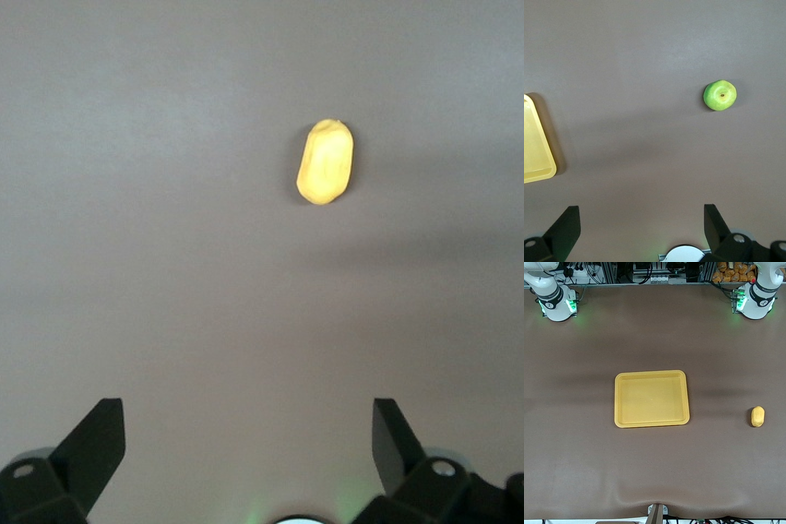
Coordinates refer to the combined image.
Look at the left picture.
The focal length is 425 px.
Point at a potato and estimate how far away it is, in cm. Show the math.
Pixel: (325, 161)
Edges: (317, 204), (337, 120)
Size in the image = √((337 − 317)² + (204 − 120)²) = 86 px
Real size ≈ 9.0 cm
Distance from the camera = focal length × real size / size in the image = 425 × 9.0 / 86 = 44.5 cm
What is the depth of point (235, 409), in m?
0.586
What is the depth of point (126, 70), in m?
0.480
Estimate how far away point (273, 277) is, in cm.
53.4
